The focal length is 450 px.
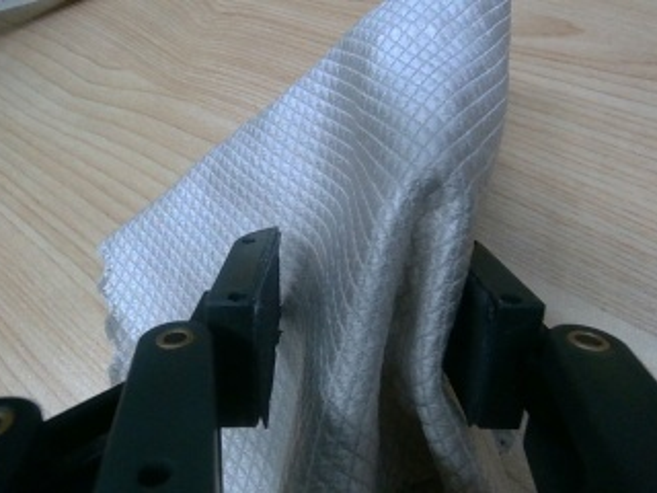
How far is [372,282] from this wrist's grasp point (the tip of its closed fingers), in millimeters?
32

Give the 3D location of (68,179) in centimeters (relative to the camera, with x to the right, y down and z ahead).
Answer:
(-10.1, -2.6, 16.9)

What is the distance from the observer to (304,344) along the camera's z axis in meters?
0.093

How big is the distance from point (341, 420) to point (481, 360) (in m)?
0.025

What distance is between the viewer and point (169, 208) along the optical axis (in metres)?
0.137

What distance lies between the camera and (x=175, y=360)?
0.203 feet

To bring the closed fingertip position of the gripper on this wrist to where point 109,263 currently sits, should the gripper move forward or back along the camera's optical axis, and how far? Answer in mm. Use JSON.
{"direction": "forward", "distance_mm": 31}

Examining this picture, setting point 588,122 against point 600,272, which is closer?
point 600,272

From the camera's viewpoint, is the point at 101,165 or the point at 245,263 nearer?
the point at 245,263

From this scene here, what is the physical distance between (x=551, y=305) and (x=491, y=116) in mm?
58

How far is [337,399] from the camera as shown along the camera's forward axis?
0.077 m

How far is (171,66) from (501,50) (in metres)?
0.148

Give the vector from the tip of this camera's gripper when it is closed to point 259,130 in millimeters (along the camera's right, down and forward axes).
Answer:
(-24, -40, 15)

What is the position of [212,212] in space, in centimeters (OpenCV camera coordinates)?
(-3.3, -1.0, 12.6)

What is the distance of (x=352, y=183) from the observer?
92mm

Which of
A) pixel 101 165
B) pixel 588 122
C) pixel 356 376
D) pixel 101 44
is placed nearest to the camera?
pixel 356 376

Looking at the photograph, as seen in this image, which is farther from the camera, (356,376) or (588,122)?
(588,122)

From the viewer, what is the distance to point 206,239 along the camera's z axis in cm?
12.4

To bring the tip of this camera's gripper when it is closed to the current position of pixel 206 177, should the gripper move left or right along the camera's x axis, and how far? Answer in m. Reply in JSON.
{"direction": "left", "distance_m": 0.041}

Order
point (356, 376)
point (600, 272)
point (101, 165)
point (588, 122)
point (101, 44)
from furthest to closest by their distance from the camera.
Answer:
1. point (101, 44)
2. point (101, 165)
3. point (588, 122)
4. point (600, 272)
5. point (356, 376)

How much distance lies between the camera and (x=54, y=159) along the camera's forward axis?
0.176m

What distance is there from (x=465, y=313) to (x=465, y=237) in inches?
0.53

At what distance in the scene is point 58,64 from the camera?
0.205 metres

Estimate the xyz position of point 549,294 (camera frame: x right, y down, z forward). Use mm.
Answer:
(58, 13, 121)

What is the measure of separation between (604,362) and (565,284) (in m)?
0.063

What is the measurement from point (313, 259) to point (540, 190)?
78 millimetres

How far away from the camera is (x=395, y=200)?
81 millimetres
